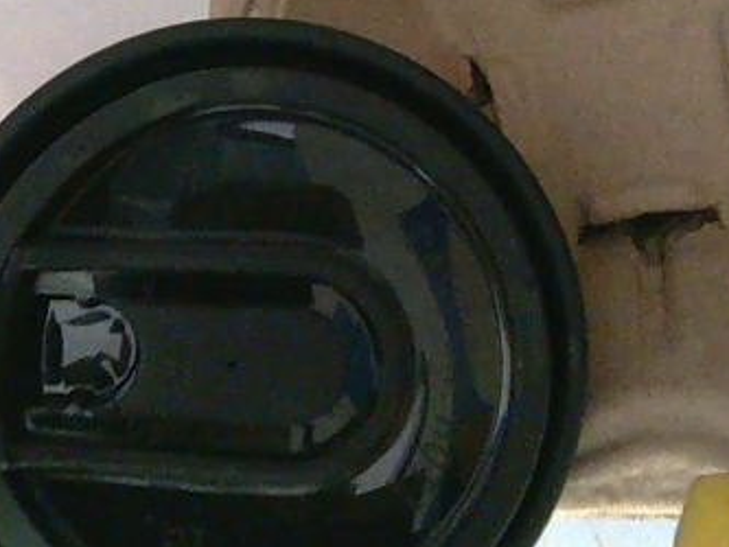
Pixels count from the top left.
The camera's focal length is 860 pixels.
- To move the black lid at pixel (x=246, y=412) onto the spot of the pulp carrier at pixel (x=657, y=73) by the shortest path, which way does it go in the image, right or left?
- right
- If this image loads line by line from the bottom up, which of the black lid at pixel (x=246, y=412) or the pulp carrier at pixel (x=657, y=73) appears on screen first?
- the black lid
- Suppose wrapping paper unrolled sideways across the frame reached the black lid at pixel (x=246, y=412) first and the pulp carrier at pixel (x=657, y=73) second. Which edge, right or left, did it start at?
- left
